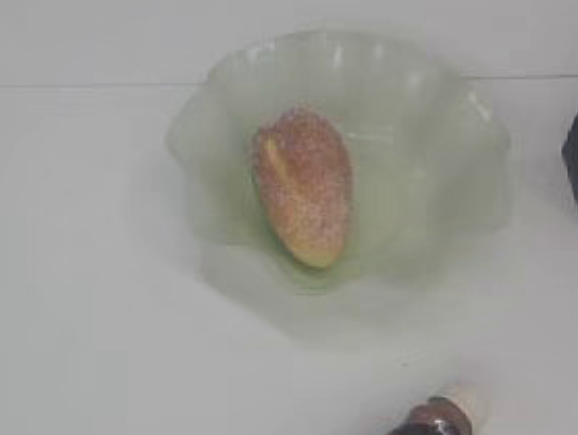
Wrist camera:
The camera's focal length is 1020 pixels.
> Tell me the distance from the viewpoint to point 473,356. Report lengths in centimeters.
62.5 centimeters
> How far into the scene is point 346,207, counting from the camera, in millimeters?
632 millimeters
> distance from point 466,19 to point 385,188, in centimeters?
18.4 centimeters
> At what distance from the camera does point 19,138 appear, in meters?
0.712 meters
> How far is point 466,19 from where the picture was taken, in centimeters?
80.0 centimeters
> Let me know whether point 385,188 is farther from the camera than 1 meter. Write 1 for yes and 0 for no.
0
